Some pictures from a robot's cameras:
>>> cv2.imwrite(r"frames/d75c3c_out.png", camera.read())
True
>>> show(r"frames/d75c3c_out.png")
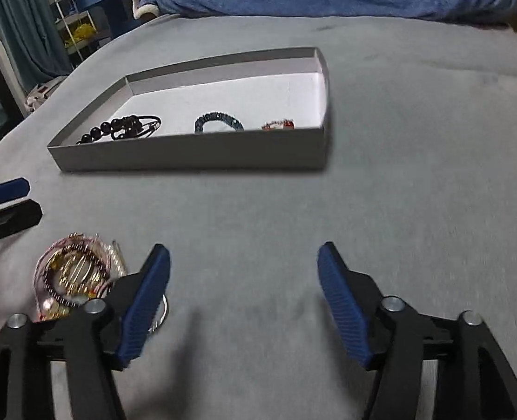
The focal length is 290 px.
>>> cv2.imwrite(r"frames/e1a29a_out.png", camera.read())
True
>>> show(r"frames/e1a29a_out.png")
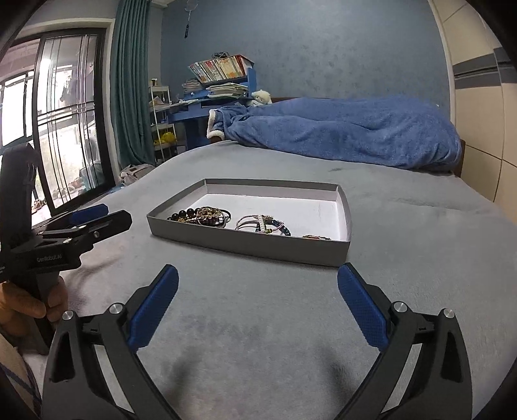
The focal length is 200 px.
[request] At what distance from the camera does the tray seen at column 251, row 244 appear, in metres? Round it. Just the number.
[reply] 0.23
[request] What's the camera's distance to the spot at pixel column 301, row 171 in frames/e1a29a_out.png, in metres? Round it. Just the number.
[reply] 0.60
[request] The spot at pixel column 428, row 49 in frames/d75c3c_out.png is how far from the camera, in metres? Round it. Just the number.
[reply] 0.39
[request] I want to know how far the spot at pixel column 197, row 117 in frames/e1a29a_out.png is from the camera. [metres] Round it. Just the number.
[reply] 1.52
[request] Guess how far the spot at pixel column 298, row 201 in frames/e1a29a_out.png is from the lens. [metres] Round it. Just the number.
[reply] 0.38
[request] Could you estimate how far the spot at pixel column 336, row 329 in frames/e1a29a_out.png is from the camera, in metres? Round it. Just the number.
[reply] 0.14
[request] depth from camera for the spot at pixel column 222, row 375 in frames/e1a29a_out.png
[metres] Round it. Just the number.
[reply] 0.11
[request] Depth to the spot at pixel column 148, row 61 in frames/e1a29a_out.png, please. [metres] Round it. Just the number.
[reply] 1.61
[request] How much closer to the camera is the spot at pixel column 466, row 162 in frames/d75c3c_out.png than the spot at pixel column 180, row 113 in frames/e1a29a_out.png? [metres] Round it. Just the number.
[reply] 1.36
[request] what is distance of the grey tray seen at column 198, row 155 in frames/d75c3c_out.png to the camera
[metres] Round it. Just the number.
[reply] 0.22
